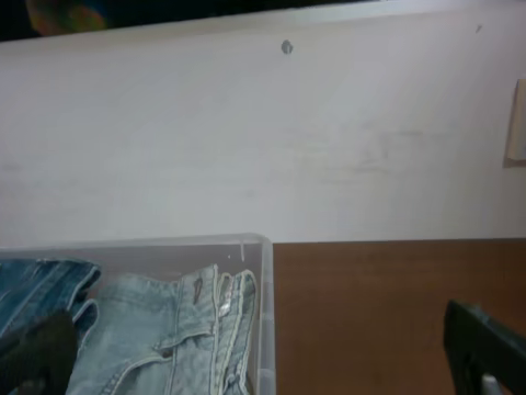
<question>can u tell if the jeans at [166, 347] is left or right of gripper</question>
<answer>left</answer>
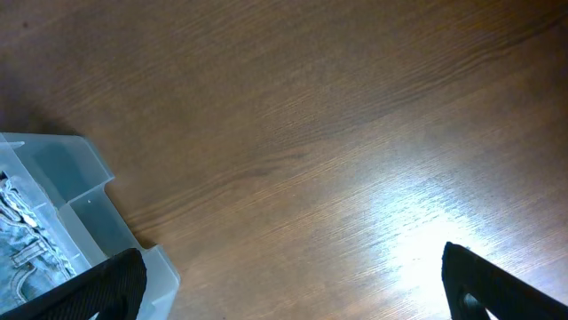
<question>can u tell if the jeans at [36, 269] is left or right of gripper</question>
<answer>left</answer>
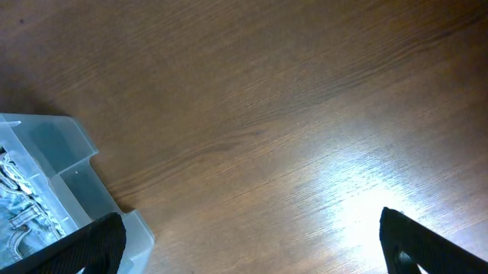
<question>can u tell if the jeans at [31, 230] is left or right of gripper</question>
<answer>left</answer>
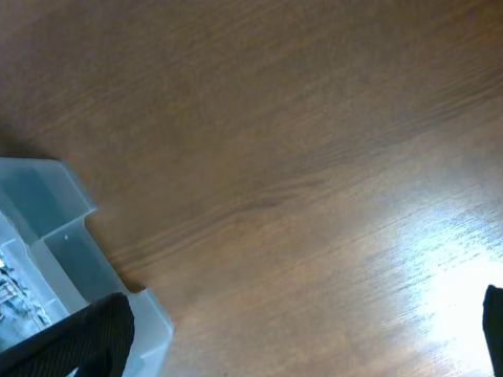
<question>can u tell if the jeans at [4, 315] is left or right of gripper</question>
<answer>left</answer>
